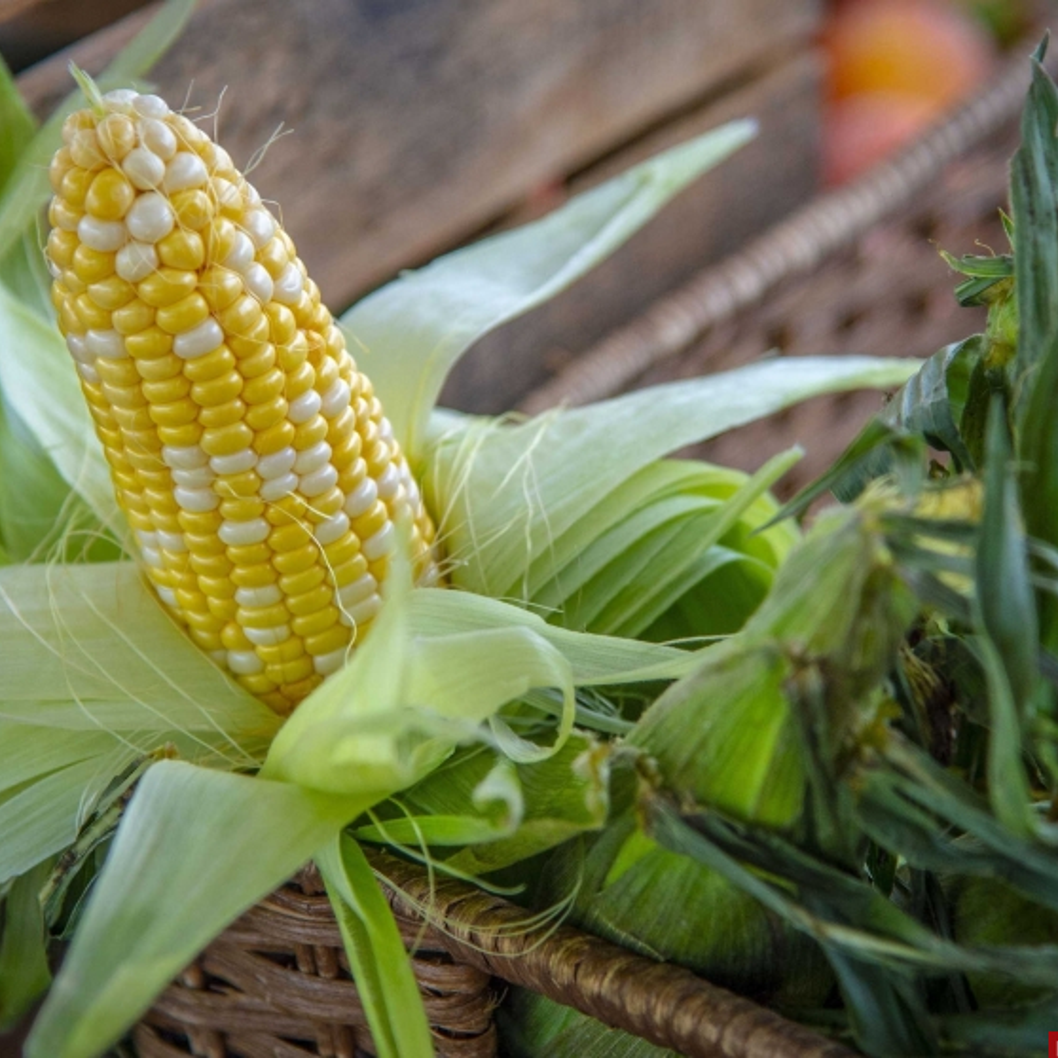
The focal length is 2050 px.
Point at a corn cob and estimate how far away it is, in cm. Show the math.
Pixel: (222, 399)
Edge pixels: (103, 97), (330, 672)
Apparent span = √((330 − 103)² + (672 − 97)²) = 618 px
Physical span ≈ 14.0 cm
Distance = focal length × physical span / apparent span = 2050 × 14.0 / 618 = 46.4 cm
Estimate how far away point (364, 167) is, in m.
0.683
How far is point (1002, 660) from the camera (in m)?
0.381
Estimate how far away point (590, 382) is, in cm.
67.1
